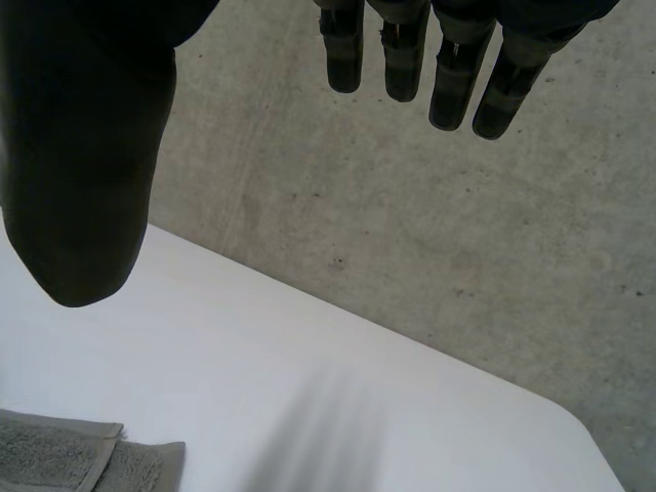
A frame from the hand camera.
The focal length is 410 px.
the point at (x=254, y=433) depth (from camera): 38.1 centimetres.
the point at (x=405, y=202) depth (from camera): 64.9 centimetres.
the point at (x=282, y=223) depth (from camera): 70.7 centimetres.
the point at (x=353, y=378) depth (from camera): 51.9 centimetres.
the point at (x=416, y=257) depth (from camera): 66.0 centimetres.
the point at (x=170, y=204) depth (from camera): 75.2 centimetres.
